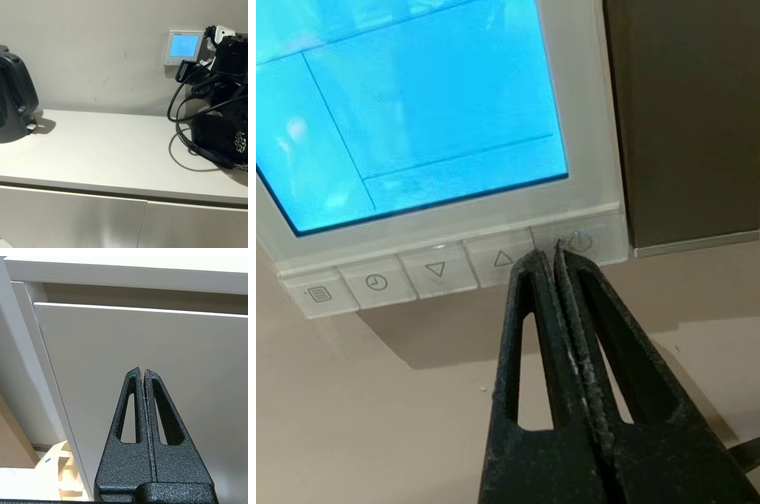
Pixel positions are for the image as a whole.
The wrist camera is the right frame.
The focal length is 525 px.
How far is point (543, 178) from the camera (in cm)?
10.9
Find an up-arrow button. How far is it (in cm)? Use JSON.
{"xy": [498, 261], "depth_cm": 12.3}
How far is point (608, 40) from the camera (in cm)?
9.5
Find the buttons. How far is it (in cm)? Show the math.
Position in the image: (406, 276)
Endpoints: (294, 299), (626, 234)
Size in pixels = sqrt((626 - 294)^2 + (299 - 234)^2) = 338 px
Physical size: about 8.2 cm
Distance from the camera = focal length * physical size / size in pixels = 525 * 8.2 / 338 = 12.7 cm
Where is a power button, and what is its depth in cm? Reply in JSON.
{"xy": [587, 240], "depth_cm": 11.7}
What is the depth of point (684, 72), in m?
0.096
